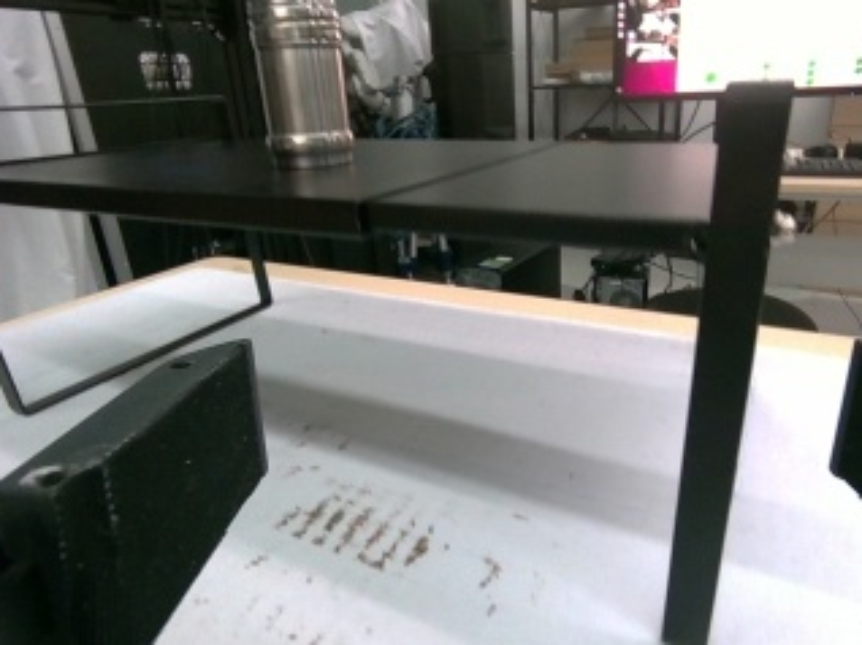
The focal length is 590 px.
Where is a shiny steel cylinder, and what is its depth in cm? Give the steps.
Location: (304, 109)
Edge pixels: (261, 86), (342, 77)
Apparent span = sqrt((342 - 261)^2 + (86 - 77)^2) = 81 px
Physical span: about 3.7 cm
Distance = focal length * physical span / apparent span = 590 * 3.7 / 81 = 27.0 cm
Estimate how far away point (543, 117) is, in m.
3.316
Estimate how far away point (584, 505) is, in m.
0.272
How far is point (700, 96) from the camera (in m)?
1.499
